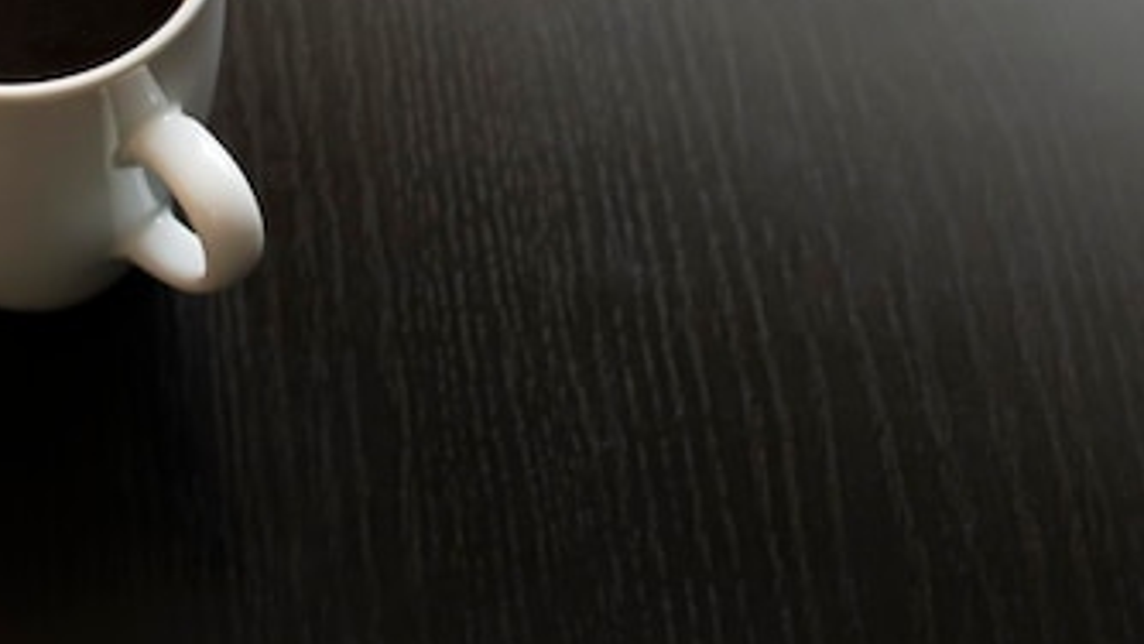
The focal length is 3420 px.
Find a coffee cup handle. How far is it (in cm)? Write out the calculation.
Position in the image: (193, 193)
Edge pixels: (138, 70), (220, 289)
Size in pixels = sqrt((220 - 138)^2 + (289 - 70)^2) = 234 px
Actual size ≈ 4.6 cm
Depth = focal length * actual size / size in pixels = 3420 * 4.6 / 234 = 67.2 cm
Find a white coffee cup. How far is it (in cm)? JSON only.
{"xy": [59, 131], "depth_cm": 66.7}
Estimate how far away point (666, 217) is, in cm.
77.1
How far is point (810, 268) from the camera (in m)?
0.768
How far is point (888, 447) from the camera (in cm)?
74.3
